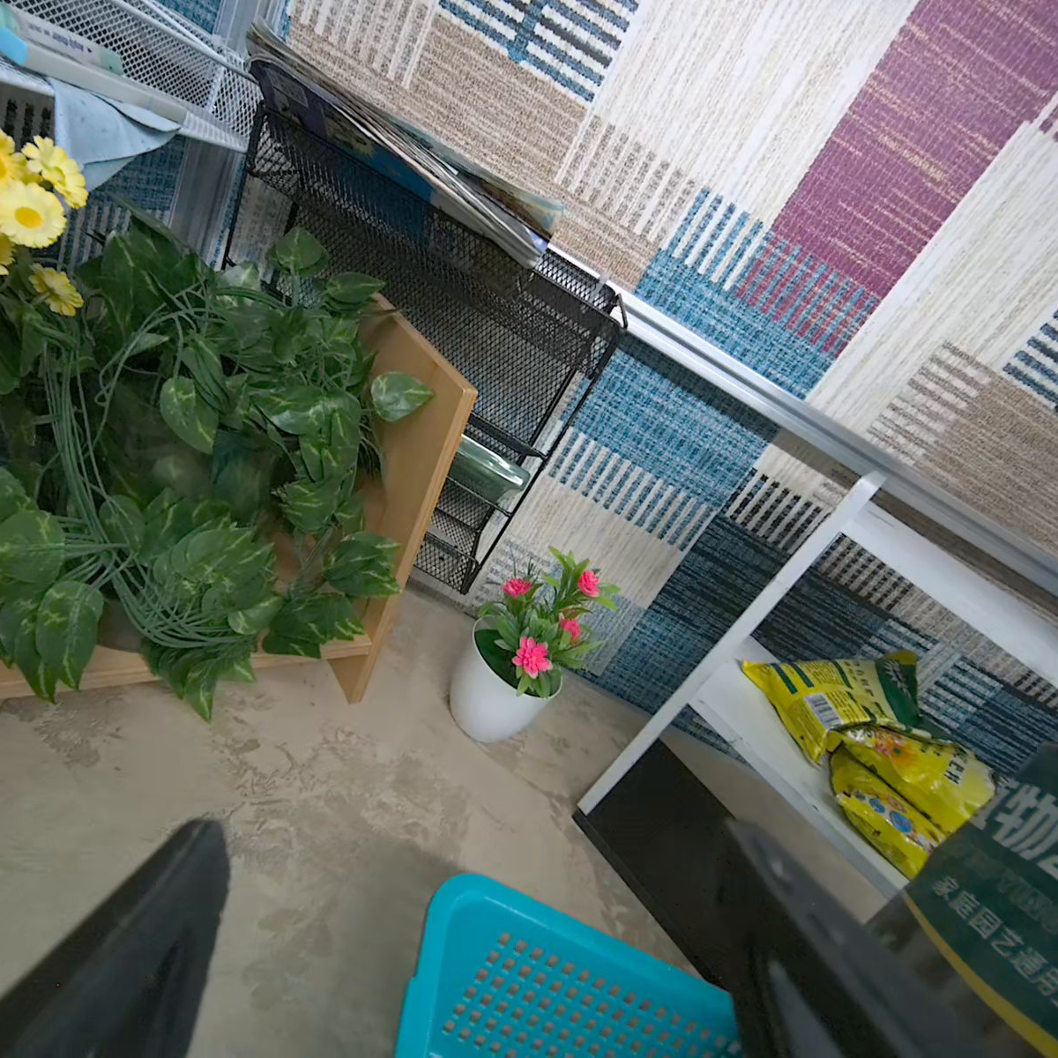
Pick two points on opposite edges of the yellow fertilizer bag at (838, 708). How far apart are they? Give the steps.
True span ≈ 11.5 cm
Edge pixels: (776, 713), (915, 703)
Span in pixels = √((915 - 776)² + (713 - 703)²) = 139 px
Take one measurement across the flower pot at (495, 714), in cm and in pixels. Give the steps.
True span ≈ 8.4 cm
Edge pixels: (455, 670), (528, 725)
Span in pixels = √((528 - 455)² + (725 - 670)²) = 91 px
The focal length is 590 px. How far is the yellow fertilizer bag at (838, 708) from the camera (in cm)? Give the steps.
Distance = focal length · true span / span in pixels = 590 · 11.5 / 139 = 48.8 cm
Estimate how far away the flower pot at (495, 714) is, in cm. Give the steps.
Distance = focal length · true span / span in pixels = 590 · 8.4 / 91 = 54.5 cm
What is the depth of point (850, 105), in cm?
51.7
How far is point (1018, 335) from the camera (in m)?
0.56
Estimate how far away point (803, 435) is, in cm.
61.1
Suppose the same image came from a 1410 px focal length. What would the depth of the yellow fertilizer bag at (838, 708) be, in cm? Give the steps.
Distance = focal length · true span / span in pixels = 1410 · 11.5 / 139 = 116.7 cm
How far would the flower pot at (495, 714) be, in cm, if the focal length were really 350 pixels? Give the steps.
Distance = focal length · true span / span in pixels = 350 · 8.4 / 91 = 32.3 cm
